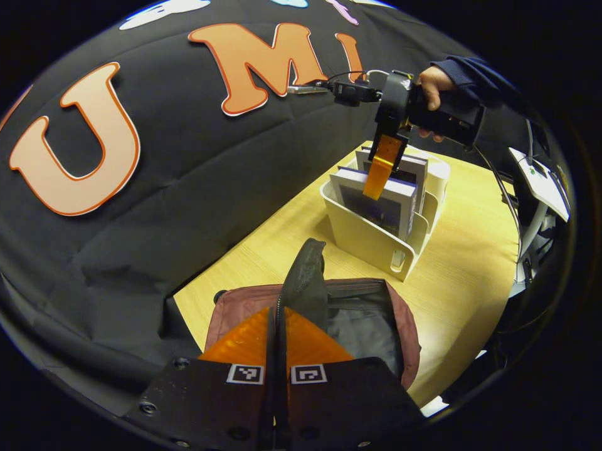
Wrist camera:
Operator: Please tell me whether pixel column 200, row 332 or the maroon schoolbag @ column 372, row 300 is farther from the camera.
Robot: pixel column 200, row 332
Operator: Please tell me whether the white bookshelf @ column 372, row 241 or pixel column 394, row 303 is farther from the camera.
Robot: white bookshelf @ column 372, row 241
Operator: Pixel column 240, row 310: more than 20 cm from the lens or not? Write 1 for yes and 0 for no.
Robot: 1
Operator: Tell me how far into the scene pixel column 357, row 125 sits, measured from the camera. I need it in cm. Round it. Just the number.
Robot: 72
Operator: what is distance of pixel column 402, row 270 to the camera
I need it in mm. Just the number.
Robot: 385
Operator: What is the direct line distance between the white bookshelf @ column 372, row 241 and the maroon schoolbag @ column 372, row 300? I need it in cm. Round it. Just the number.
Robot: 14
